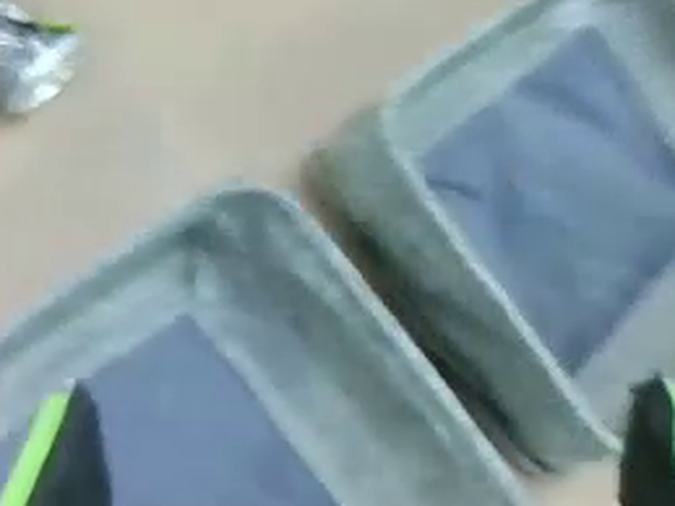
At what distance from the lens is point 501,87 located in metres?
0.56

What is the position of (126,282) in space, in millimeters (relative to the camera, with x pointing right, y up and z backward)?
(-96, -15, -427)

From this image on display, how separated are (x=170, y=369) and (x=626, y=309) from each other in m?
0.28

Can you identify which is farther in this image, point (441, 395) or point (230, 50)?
point (230, 50)

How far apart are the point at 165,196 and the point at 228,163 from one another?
0.04 meters

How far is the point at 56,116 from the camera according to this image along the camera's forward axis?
0.46 m

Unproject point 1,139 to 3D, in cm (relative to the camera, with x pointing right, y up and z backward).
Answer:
(-16.6, 5.4, -44.5)

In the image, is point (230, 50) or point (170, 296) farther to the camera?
point (230, 50)

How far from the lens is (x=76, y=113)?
0.47m

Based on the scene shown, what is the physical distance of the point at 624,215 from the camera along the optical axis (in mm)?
572

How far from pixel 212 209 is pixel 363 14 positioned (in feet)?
0.66

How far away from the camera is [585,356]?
532mm

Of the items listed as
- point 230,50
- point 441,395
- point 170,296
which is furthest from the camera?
point 230,50

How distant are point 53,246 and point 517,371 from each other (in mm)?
231

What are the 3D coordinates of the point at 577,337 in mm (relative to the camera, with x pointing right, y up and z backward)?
(138, -50, -533)

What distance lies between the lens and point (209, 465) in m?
0.43

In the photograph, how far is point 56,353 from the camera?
1.374 feet

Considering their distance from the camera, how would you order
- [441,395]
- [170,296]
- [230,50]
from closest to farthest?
[441,395], [170,296], [230,50]

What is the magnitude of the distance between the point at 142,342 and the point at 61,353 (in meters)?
0.04

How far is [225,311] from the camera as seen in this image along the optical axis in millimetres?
454

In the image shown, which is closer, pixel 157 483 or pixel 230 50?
pixel 157 483

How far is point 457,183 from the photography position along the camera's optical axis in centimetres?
52.7

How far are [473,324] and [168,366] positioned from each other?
14.6 cm
